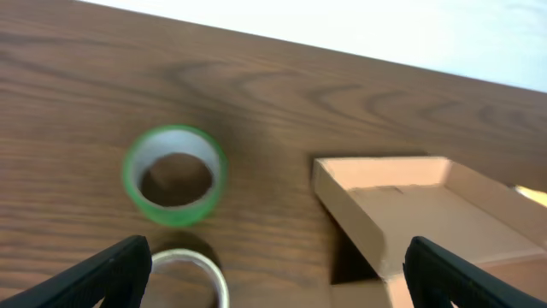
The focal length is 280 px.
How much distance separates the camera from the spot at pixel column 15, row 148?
around 27.1 centimetres

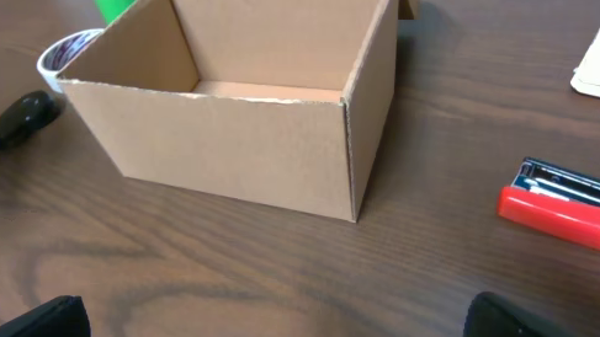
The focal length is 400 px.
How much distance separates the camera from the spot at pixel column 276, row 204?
around 27.0 centimetres

